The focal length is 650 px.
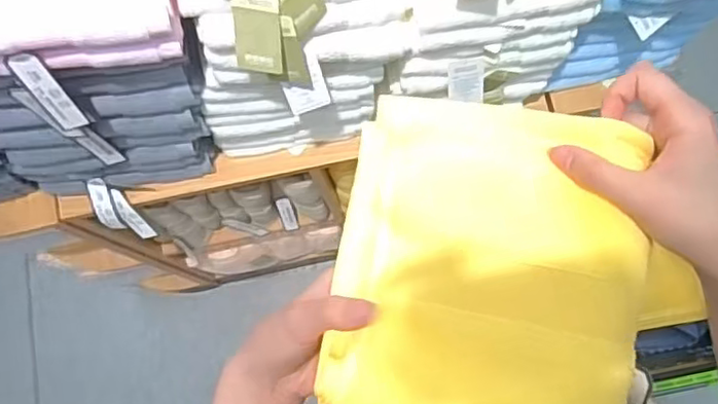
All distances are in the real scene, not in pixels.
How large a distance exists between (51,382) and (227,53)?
119.2 centimetres

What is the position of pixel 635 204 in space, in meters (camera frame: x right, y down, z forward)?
(0.150, 0.001, 0.342)

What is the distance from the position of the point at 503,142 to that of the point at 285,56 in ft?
0.93

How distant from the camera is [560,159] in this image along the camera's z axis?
14.07 inches

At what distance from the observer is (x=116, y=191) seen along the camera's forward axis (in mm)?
834

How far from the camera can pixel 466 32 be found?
632 mm

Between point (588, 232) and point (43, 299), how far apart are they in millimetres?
1402

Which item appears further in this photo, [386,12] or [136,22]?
[386,12]

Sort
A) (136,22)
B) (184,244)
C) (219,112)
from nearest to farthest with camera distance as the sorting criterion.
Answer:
1. (136,22)
2. (219,112)
3. (184,244)

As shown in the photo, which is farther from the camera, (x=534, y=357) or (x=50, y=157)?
(x=50, y=157)

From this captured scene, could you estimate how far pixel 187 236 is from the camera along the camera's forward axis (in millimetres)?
1081

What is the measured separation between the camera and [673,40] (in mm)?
768

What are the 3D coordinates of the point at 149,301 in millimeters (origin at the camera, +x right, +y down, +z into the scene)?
(-457, 223, 1506)

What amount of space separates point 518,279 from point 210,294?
1274 mm

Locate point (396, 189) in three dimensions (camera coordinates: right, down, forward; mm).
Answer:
(22, -7, 372)

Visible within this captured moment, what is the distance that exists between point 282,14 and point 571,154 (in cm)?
30.3

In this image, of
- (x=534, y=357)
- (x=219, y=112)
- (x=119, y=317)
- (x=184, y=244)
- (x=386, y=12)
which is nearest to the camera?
(x=534, y=357)

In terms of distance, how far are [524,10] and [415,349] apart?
40.1 cm

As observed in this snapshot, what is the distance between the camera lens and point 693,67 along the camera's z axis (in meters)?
1.63

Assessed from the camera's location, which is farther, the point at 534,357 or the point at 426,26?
the point at 426,26

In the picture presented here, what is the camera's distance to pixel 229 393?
0.39 metres

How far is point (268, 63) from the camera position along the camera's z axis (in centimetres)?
58.7

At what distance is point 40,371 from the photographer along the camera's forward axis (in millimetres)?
1510
